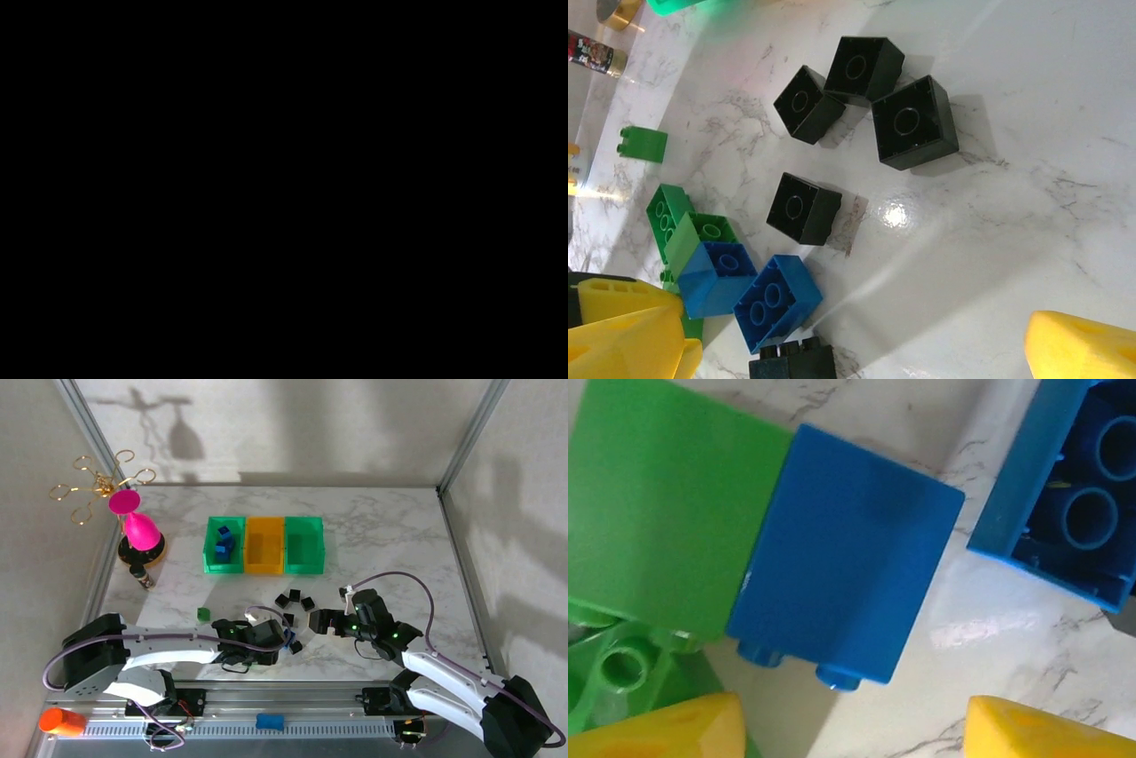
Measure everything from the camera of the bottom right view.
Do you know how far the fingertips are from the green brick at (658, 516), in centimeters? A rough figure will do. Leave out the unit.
6

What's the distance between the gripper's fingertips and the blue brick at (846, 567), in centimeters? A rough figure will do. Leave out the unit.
4

